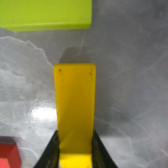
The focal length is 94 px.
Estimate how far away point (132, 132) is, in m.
0.092
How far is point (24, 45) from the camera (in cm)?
7.7
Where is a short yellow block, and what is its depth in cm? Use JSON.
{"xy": [75, 102], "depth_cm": 7.0}
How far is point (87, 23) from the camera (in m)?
0.059
